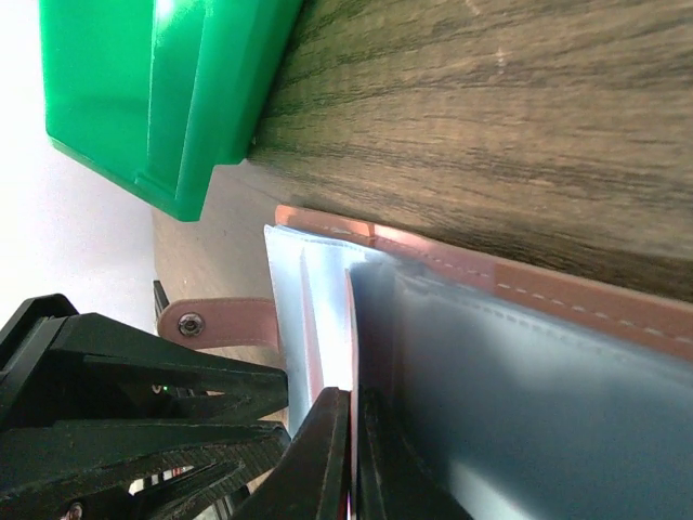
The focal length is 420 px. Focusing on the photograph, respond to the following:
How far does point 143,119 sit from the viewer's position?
0.19 metres

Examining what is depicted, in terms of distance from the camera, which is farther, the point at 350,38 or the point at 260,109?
the point at 260,109

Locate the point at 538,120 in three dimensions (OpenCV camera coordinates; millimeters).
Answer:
(31, -22, 66)

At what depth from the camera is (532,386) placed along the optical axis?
7.0 cm

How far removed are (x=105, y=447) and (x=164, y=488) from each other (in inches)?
1.58

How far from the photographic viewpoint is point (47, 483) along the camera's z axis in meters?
0.11

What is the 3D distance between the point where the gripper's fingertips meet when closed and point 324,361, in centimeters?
3.2

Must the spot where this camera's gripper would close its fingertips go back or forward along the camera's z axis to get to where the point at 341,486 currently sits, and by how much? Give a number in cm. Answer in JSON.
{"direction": "back", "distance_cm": 3.5}

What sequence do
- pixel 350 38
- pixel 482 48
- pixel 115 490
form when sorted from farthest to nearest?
pixel 115 490
pixel 350 38
pixel 482 48

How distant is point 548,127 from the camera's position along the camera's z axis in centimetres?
6.5

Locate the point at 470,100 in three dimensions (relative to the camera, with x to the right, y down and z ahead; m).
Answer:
(0.023, -0.030, 0.078)

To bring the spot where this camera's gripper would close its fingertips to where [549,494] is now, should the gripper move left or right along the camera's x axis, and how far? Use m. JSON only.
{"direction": "right", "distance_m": 0.033}

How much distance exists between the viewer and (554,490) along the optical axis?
6.8 cm

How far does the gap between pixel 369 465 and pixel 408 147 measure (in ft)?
0.21

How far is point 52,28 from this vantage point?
0.19m

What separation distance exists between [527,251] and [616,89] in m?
0.03

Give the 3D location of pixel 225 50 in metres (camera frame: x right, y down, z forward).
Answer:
(-0.032, -0.056, 0.112)

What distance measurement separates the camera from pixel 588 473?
0.207 ft

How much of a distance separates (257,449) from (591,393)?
10.1cm

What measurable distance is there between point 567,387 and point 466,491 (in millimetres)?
38

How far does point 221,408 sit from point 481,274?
0.400 ft

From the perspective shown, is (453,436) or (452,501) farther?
(453,436)

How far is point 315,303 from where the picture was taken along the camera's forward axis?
127 millimetres

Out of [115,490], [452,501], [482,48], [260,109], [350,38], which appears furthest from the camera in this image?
[260,109]

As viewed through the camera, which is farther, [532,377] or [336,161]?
[336,161]

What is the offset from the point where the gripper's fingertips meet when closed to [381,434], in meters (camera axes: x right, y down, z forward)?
(0.005, -0.005, -0.024)

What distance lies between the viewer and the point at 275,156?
166mm
